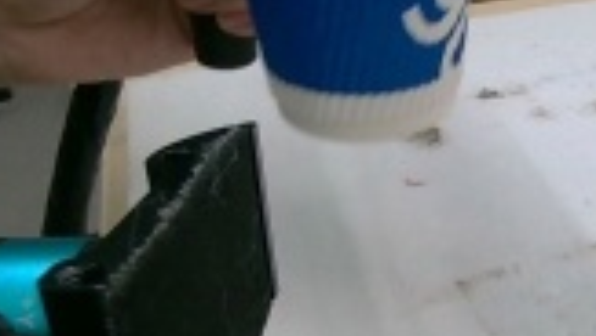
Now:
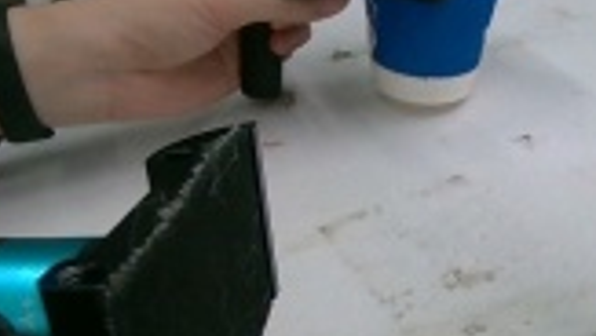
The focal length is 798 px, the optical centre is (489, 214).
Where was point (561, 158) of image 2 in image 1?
out of view
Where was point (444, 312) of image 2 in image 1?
out of view
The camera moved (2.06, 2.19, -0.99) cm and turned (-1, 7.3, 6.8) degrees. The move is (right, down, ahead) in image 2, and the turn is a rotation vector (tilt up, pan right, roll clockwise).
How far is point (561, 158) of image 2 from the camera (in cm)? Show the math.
Match in image 1: out of view, so can't triangulate
Depth by eye ≈ 39.9 cm
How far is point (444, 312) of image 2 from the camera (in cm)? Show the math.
Match in image 1: out of view, so can't triangulate
Depth by eye ≈ 31.0 cm
